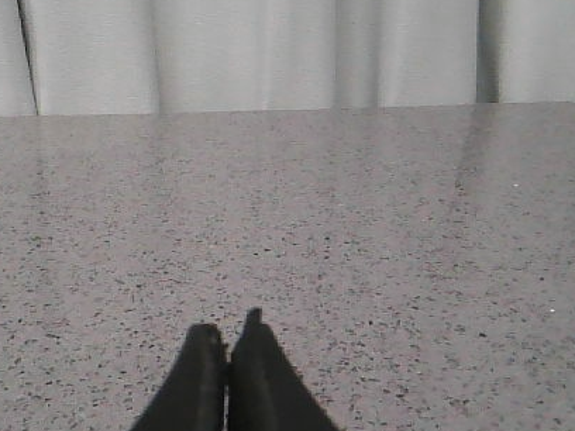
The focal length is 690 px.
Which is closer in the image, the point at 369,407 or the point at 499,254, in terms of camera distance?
the point at 369,407

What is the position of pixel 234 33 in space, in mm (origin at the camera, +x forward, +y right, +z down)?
(589, -45, -157)

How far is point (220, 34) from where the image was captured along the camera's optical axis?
1.939 ft

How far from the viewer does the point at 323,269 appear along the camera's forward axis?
354mm

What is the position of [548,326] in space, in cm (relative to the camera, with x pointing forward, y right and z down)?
(31.7, 11.2, 4.7)

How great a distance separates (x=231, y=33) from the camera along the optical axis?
1.934 ft

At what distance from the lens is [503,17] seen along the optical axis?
25.10 inches

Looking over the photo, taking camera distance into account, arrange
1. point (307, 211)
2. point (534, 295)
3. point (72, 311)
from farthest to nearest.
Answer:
point (307, 211) → point (534, 295) → point (72, 311)

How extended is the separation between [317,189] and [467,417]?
0.712 ft

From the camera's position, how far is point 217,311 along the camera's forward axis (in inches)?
12.31

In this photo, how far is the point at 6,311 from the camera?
305 mm

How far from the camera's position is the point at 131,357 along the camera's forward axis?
0.279 meters

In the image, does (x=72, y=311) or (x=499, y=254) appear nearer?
(x=72, y=311)

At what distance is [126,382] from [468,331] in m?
0.146

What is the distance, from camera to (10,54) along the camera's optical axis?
55.3 centimetres

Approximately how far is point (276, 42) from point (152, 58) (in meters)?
0.108

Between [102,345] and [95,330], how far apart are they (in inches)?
0.49

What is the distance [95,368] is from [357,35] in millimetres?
436

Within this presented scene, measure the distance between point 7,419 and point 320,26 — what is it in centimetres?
43.9

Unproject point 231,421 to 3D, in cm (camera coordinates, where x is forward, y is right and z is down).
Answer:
(10.3, -0.8, 3.0)

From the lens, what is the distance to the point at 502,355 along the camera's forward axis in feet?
0.967

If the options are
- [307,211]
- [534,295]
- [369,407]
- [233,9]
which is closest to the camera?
[369,407]

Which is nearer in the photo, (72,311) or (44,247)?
(72,311)
